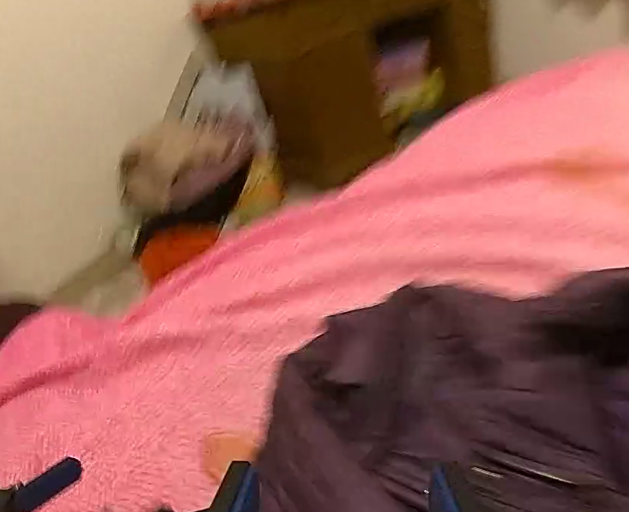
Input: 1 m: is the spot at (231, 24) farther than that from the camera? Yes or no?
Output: yes
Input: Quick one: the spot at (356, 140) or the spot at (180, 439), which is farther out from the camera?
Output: spot at (356, 140)
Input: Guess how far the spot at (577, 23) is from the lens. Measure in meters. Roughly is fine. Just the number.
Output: 1.57
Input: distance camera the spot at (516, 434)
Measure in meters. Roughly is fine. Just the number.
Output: 0.22
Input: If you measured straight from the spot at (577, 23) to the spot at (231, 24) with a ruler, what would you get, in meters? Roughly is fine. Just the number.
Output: 1.36
